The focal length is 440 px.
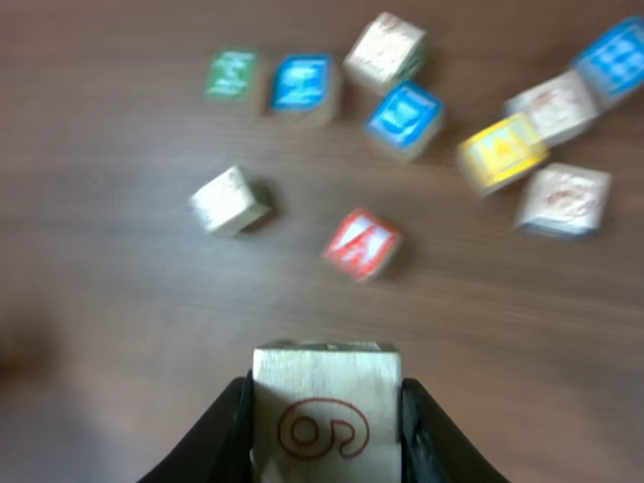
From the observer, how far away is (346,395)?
8.6cm

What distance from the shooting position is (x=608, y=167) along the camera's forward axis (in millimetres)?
250

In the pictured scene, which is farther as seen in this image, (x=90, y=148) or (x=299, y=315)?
(x=90, y=148)

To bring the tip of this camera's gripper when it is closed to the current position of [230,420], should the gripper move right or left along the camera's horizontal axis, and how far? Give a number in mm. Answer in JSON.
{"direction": "left", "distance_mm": 17}

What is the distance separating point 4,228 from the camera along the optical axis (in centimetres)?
36.7

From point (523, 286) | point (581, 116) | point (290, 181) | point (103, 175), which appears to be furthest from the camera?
point (103, 175)

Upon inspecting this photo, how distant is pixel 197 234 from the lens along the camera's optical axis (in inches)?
12.48

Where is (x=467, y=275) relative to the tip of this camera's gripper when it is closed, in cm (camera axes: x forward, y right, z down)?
(17.0, 8.8, -1.4)

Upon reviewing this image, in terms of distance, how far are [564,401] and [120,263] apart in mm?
314

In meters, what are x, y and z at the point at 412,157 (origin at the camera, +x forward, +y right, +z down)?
(0.273, 0.057, -0.053)

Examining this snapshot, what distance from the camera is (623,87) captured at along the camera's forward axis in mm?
225

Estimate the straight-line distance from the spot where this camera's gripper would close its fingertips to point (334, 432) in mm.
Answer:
10

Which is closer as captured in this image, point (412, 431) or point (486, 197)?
point (412, 431)

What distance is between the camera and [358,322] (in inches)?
11.03

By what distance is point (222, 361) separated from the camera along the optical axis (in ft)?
0.99

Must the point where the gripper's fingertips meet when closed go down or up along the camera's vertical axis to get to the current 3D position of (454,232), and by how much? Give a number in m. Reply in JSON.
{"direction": "up", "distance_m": 0.040}

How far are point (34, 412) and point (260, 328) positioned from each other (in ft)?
0.67

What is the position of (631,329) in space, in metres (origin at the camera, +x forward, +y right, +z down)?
(0.239, 0.174, 0.049)

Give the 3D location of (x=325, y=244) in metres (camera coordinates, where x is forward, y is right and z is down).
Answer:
(0.291, 0.002, 0.002)

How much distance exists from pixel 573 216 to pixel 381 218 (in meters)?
0.11

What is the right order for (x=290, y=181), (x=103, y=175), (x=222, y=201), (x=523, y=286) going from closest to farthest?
(x=523, y=286)
(x=222, y=201)
(x=290, y=181)
(x=103, y=175)

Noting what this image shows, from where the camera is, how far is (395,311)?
27.5cm

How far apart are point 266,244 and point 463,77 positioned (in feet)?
0.56

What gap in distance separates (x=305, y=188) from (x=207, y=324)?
0.12 m

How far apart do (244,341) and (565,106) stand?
24.2 centimetres

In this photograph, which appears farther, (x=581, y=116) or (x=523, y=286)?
(x=523, y=286)

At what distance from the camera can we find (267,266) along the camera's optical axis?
0.986ft
